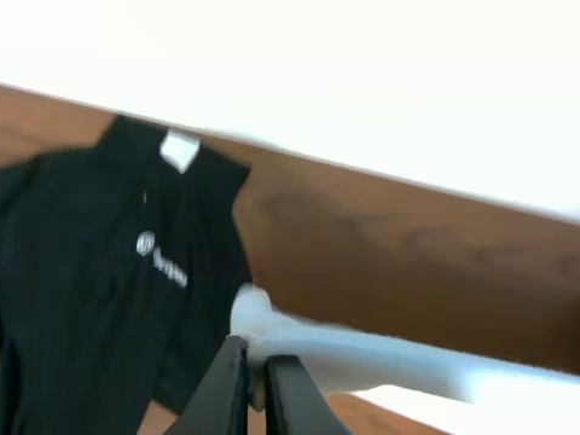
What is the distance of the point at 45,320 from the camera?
39.3cm

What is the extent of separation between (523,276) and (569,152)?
0.591ft

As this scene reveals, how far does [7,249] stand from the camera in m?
0.42

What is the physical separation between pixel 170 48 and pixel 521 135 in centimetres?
45.3

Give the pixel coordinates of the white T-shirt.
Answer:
[411, 370]

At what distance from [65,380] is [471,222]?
57.8 cm

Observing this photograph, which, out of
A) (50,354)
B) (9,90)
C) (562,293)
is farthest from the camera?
(562,293)

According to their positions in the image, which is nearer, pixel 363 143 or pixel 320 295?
pixel 320 295

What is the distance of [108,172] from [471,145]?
0.48 meters

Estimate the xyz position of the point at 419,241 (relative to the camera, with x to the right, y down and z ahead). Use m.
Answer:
(0.185, 0.034, 0.581)

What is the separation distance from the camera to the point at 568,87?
17.99 inches

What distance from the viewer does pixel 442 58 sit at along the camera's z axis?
1.447ft

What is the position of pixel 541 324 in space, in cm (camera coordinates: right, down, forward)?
(34.2, 14.6, 56.2)

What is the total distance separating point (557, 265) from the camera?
62.1cm

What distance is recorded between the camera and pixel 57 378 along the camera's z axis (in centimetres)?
36.8

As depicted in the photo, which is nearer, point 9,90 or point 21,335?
point 21,335

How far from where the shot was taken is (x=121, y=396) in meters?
0.38

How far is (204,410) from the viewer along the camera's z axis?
59 millimetres
